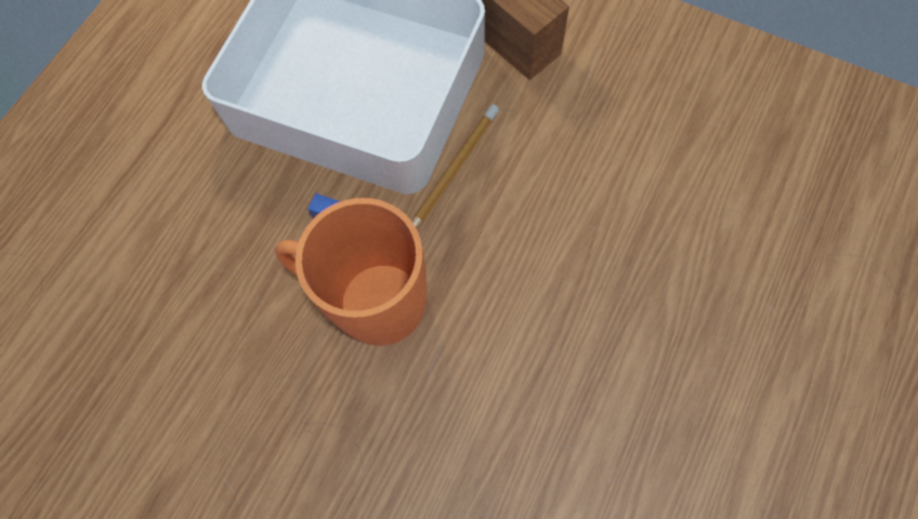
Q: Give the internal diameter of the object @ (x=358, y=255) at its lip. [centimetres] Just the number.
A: 7.7
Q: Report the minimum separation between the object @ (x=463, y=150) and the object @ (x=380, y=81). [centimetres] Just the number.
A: 0.9
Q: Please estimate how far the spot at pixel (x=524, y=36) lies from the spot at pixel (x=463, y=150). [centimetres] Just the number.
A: 11.0
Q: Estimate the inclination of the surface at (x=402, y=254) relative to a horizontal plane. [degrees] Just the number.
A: 85
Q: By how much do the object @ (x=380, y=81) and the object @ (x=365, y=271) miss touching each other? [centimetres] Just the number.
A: 5.9
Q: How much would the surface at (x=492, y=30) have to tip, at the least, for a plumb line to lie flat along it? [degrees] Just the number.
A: 0
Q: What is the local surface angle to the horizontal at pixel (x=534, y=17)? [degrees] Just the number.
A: 0
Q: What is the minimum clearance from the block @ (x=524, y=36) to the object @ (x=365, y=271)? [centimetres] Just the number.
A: 20.7
